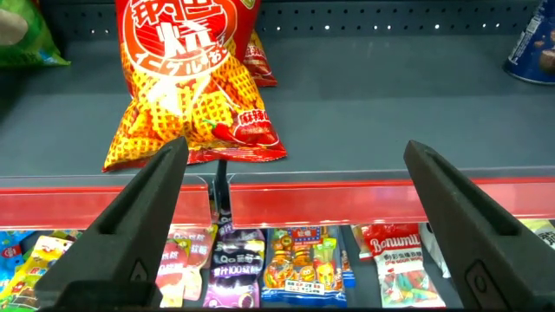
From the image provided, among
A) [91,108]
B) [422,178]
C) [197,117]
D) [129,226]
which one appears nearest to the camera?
[129,226]

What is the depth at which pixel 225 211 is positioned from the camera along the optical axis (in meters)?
0.20

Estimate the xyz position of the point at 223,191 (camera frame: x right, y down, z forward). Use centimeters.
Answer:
(-3.7, 2.1, 19.7)

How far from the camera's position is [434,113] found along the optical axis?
274mm

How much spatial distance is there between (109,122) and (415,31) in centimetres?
41.7

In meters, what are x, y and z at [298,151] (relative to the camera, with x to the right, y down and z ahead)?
(0.017, -0.007, 0.221)

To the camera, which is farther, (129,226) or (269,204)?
(269,204)

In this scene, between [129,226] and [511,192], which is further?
[511,192]

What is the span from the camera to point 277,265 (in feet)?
1.47

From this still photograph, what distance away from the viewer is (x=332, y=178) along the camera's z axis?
0.19 metres

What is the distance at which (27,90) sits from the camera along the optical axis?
28.1 centimetres

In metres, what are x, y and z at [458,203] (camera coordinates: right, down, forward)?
(0.059, 0.014, 0.091)

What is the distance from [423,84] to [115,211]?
0.33 m

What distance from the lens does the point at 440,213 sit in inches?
3.91

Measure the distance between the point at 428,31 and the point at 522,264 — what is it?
440 mm

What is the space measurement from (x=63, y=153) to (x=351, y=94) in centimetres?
26.5

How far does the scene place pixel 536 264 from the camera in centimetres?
7.0

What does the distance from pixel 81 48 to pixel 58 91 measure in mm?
93

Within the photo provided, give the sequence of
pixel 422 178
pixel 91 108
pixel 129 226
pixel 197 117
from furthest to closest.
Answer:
pixel 91 108
pixel 197 117
pixel 422 178
pixel 129 226

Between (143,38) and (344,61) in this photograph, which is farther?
(344,61)

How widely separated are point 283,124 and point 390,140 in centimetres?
9.3

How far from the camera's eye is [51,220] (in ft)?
0.67

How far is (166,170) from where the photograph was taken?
101mm
